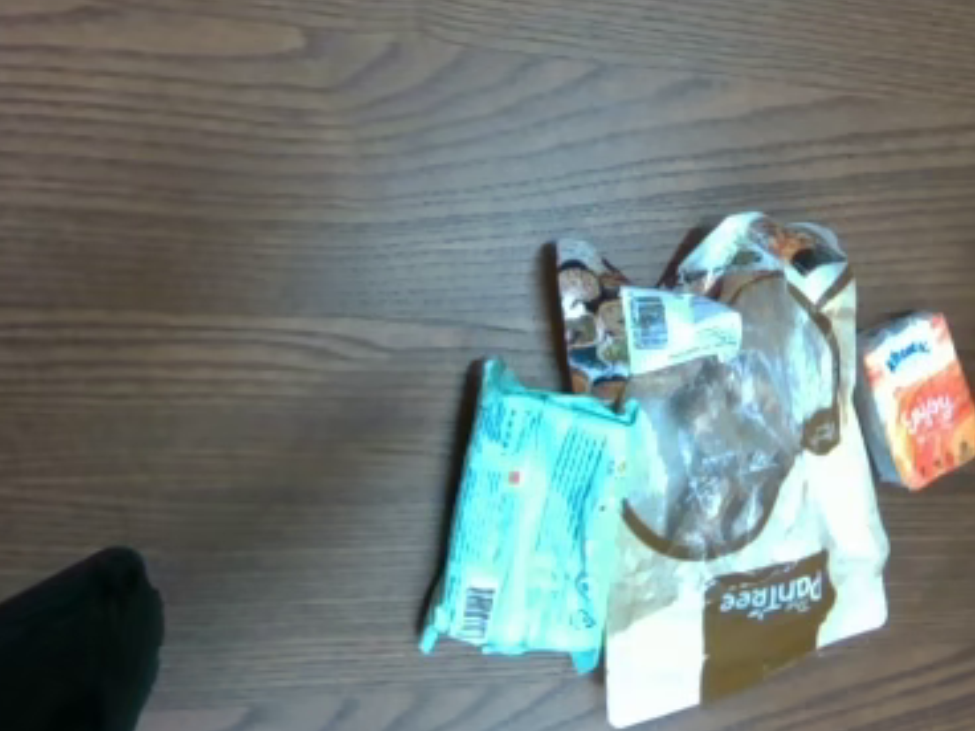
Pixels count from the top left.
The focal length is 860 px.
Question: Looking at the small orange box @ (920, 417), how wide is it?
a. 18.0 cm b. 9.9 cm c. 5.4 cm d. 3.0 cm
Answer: c

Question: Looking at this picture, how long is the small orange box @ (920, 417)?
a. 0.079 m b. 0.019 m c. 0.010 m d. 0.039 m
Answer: a

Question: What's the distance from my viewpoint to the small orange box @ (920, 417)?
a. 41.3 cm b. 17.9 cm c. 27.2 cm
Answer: a

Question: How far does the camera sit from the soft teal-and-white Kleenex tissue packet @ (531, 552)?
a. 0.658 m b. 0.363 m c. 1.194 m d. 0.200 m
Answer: b

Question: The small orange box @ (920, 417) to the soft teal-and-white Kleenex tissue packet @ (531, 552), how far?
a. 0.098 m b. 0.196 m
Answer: b

